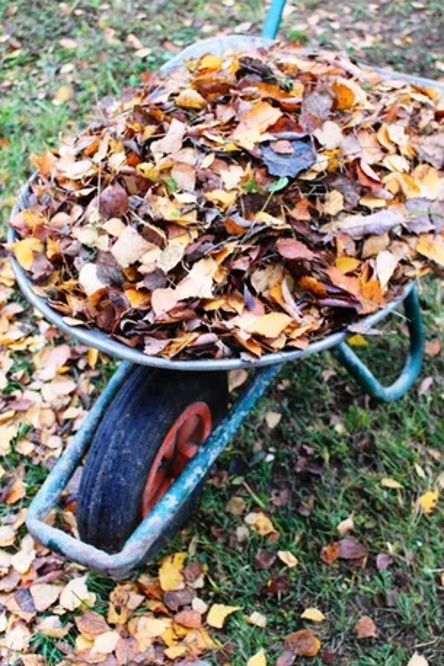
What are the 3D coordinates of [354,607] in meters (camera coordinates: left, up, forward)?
(-0.36, -0.75, 2.20)

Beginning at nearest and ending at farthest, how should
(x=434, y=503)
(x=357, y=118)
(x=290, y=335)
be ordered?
1. (x=290, y=335)
2. (x=357, y=118)
3. (x=434, y=503)

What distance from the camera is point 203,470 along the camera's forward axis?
1.87 m

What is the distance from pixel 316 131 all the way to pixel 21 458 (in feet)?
4.50

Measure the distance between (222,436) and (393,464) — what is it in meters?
0.81

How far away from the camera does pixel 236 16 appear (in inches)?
171

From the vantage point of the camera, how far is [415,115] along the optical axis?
2.16m

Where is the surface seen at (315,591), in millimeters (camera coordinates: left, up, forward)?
(-257, -712, 2226)

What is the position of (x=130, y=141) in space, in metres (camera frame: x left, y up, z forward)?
(0.21, 0.45, 1.92)

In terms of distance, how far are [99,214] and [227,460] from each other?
0.99 metres

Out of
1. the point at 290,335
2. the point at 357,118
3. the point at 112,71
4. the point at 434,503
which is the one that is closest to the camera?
the point at 290,335

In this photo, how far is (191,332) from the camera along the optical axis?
5.45 ft

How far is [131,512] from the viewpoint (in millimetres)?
1976

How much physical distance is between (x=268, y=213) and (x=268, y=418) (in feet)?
3.21

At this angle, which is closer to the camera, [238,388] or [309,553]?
[309,553]

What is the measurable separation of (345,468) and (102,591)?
81cm

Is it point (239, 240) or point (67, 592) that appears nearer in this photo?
point (239, 240)

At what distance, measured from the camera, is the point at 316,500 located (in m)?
2.43

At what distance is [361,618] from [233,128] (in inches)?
51.8

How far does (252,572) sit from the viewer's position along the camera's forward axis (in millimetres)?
2261

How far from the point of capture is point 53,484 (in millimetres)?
1903

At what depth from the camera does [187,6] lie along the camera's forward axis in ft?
14.5

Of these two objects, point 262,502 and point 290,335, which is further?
point 262,502
